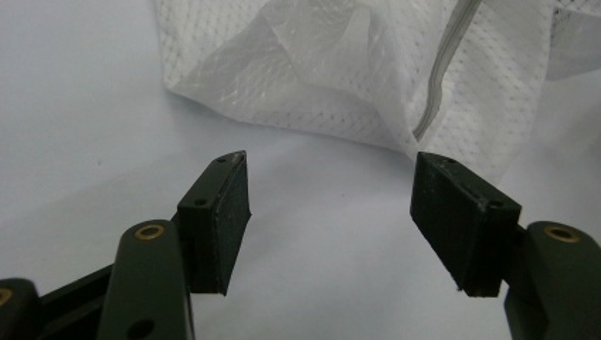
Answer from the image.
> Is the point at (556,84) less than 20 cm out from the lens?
no
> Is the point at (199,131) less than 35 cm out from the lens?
yes
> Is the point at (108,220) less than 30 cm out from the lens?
yes
